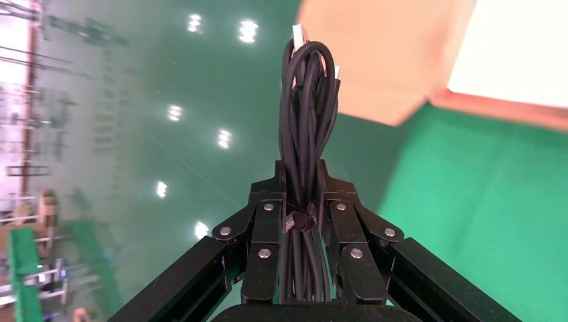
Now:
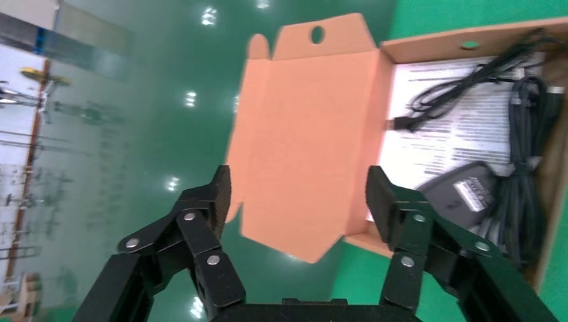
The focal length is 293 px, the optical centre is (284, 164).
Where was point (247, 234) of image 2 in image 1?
hidden
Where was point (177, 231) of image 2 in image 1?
on the gripper
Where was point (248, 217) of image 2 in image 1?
hidden
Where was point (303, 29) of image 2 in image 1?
out of view
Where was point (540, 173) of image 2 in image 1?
out of view
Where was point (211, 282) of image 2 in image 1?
on the gripper
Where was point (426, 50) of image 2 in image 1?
out of view
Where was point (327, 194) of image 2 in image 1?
[410, 63]
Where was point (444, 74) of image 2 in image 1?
out of view
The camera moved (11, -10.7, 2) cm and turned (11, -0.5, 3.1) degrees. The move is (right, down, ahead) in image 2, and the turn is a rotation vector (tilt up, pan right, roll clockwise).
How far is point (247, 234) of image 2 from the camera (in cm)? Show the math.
In image 1: hidden, so can't triangulate
Depth ≈ 47.3 cm
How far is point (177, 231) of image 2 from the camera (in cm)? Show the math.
In image 1: it moves with the camera, so can't triangulate
Depth ≈ 11.5 cm
